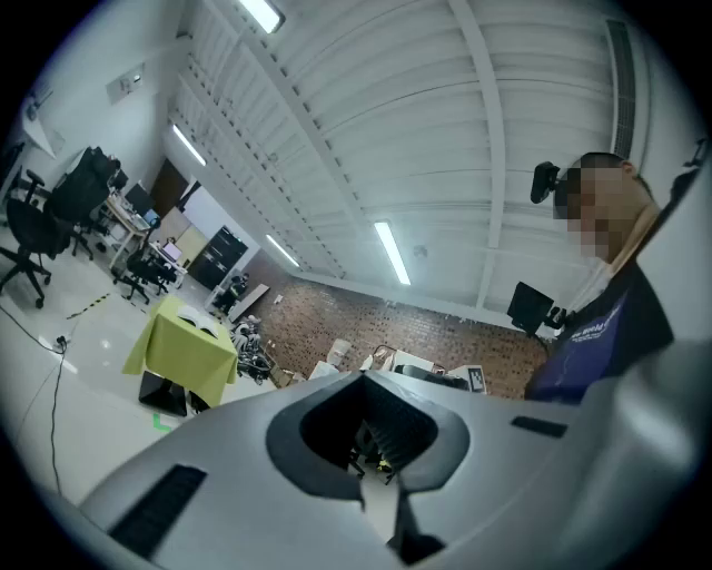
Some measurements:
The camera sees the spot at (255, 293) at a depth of 575 centimetres.
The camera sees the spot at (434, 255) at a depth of 243 centimetres.
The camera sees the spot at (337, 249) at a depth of 366 centimetres.
